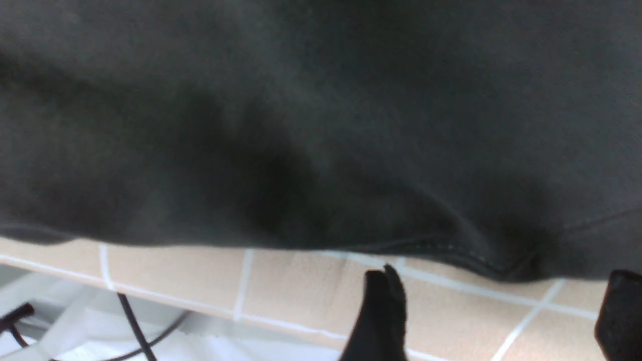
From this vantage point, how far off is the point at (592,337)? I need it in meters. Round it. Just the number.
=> 0.15
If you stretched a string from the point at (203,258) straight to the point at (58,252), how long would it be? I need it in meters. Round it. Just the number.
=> 0.05
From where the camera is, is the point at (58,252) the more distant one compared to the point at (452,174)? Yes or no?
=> Yes.
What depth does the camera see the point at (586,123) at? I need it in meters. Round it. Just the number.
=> 0.11
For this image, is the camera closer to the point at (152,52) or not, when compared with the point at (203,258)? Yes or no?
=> Yes.
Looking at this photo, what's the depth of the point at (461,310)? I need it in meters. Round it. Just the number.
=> 0.15
